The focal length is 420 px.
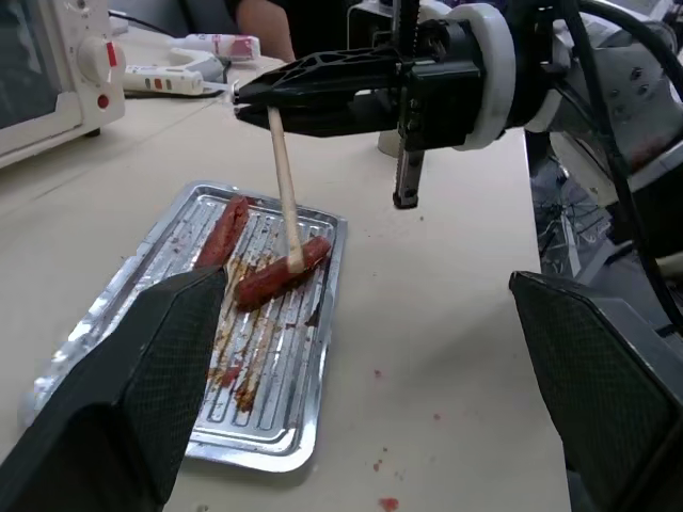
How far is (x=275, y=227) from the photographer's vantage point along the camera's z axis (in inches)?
13.46

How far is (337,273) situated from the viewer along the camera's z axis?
0.308 metres

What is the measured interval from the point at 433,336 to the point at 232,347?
0.435 feet

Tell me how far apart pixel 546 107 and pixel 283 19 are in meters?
0.789

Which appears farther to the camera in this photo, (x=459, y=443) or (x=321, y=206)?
(x=321, y=206)

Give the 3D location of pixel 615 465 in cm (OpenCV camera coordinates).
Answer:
(4.3, 3.2, 6.5)

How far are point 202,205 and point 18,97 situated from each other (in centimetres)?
15.5

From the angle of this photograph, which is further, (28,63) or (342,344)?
(28,63)

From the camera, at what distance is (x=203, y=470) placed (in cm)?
19.8

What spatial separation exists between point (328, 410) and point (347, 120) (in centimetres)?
15.5

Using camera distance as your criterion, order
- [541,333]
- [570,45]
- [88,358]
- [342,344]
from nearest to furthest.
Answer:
[88,358]
[541,333]
[570,45]
[342,344]

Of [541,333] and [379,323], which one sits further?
[379,323]

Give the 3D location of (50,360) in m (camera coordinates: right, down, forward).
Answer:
(-0.158, 0.055, 0.225)

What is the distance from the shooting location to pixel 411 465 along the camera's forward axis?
217mm

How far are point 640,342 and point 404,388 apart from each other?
0.198 meters

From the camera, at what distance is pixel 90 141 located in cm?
41.5

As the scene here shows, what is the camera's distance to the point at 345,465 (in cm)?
21.1

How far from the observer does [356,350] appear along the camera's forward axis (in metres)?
0.267

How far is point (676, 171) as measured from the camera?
0.218 m

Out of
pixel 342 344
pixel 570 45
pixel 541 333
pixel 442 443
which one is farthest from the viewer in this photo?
pixel 342 344

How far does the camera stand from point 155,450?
6.4 cm

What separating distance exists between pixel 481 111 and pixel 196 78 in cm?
44.3

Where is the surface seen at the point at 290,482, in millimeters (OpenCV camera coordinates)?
(-24, 108, 200)
